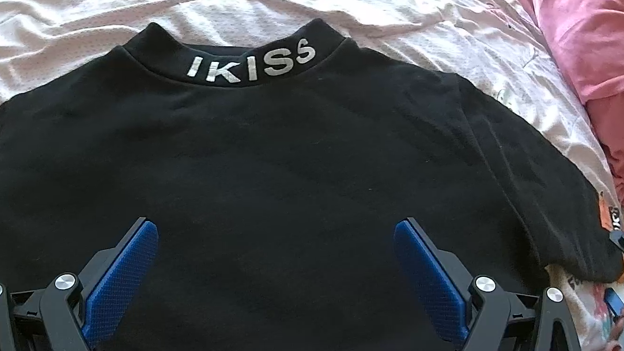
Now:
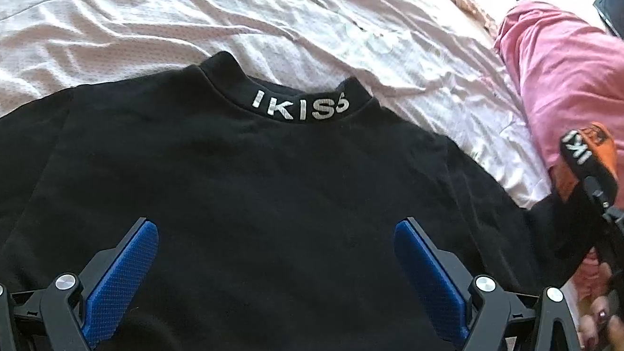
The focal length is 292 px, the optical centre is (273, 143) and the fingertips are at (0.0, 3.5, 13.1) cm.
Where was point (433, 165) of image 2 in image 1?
[442, 110]
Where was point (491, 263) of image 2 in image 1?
[535, 232]
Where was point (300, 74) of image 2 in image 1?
[254, 30]
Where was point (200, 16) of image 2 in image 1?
out of view
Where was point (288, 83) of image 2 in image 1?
[239, 43]
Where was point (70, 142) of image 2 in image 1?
[5, 154]
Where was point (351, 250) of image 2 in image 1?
[331, 241]
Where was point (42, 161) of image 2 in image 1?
out of view
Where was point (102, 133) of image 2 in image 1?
[30, 138]
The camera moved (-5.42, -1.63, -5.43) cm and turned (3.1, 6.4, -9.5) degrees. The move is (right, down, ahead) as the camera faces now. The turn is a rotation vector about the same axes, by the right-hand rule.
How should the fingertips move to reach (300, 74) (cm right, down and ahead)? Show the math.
Match in image 1: (254, 30)
Lens distortion: small
Without the rotation = (254, 30) rotated by (-3.1, -6.4, 9.5) degrees = (239, 42)
Disparity in x = 239 − 300 = -61 px
Pixels from centre = 239 − 273 = -34 px
Depth = (focal length × move right − pixels from centre × move ahead) / disparity = (292 × (-5.42) − (-34) × (-5.43)) / (-61) = (-1582.64 − 184.62) / (-61) = -1767.26 / (-61) = 29.0 cm
Right of the camera = (x − centre x) × depth / focal length = (300 − 273) × 29.0 / 292 = 2.7 cm
Down from the camera = (y − centre y) × depth / focal length = (74 − 143) × 29.0 / 292 = -6.9 cm
From the fingertips = (right, down, depth) − fingertips = (2.7, -6.9, 29.0) − (0.0, 3.5, 13.1) = (2.7, -10.4, 15.9) cm
Between the fingers? no
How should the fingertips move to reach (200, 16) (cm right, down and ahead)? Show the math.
Match in image 1: out of view, so can't triangulate
Estimated depth ≈ 29.0 cm
Right of the camera ≈ -8.0 cm
Down from the camera ≈ -13.8 cm
From the fingertips = (right, down, depth) − fingertips = (-8.0, -13.8, 29.0) − (0.0, 3.5, 13.1) = (-8.0, -17.3, 15.9) cm
Between the fingers? no
